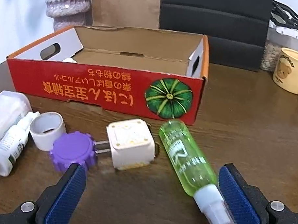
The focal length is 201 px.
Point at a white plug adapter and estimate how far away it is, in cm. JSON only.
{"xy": [129, 144], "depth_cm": 18.5}
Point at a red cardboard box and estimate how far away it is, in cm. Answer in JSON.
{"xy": [107, 88], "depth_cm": 25.5}
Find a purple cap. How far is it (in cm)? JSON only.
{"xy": [72, 150], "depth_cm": 19.3}
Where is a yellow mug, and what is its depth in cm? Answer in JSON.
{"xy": [296, 75], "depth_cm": 33.7}
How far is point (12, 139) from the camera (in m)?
0.184
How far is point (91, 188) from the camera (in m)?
0.177
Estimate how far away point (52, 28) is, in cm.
60.8
